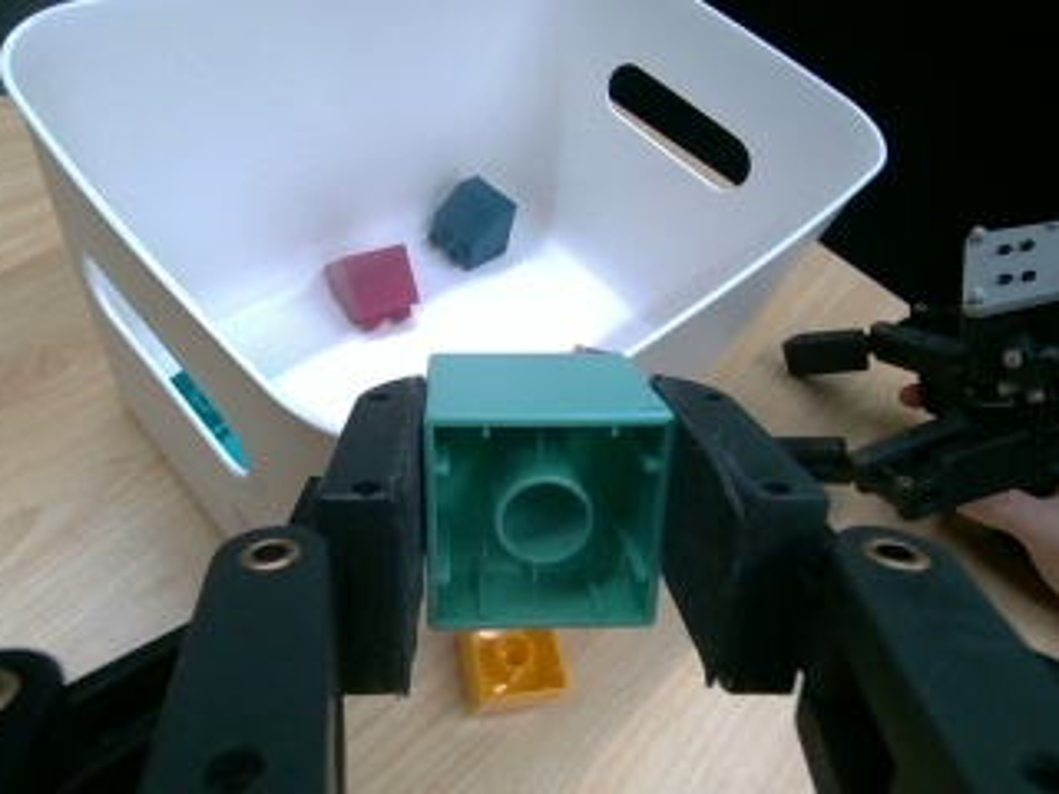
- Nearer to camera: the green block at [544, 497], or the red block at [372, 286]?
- The green block.
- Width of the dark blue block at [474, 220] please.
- 40 millimetres.
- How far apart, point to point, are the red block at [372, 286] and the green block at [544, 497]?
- 241 millimetres.
